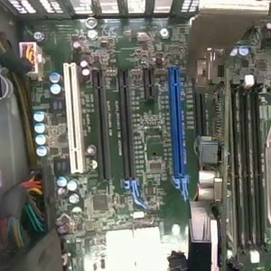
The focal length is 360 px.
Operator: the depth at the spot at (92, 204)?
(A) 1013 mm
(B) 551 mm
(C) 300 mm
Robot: C
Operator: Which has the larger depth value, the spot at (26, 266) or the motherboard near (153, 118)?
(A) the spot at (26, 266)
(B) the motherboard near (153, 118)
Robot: B
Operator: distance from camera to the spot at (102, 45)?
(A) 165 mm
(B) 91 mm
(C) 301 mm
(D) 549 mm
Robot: C
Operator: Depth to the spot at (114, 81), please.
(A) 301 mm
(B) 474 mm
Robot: A
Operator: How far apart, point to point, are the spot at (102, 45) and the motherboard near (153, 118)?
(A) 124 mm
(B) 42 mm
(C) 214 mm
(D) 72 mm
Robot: D
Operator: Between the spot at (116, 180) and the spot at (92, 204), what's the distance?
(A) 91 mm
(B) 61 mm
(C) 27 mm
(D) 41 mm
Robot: C
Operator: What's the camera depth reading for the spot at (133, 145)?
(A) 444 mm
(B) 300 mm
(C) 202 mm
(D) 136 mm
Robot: B
